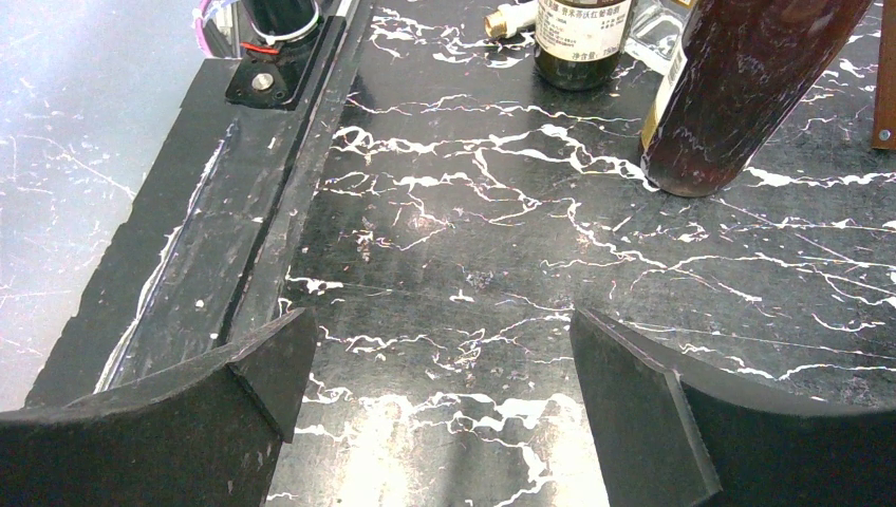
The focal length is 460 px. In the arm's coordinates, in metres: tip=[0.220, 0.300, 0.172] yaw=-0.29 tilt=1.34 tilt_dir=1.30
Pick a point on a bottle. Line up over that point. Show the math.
Bottle: at (757, 48)
Spot straight below the gripper: (460, 400)
Offset right in the picture: about 0.156 m
Offset up in the picture: about 0.145 m
Picture right, in the arm's axes = (cos(yaw), sin(yaw)) = (cos(-0.29), sin(-0.29)) = (0.958, -0.286)
Picture up, in the arm's axes = (-sin(yaw), cos(yaw)) = (0.286, 0.958)
Move = offset right * picture right + offset up * picture up = 0.156 * (0.958, -0.286) + 0.145 * (0.286, 0.958) = (0.191, 0.094) m
New position = tip + move = (0.220, 0.300) + (0.191, 0.094) = (0.411, 0.394) m
Distance to move = sqrt(0.191^2 + 0.094^2) = 0.213 m
Lined up before the move (within 0.02 m)? 0.213 >= 0.02, so no
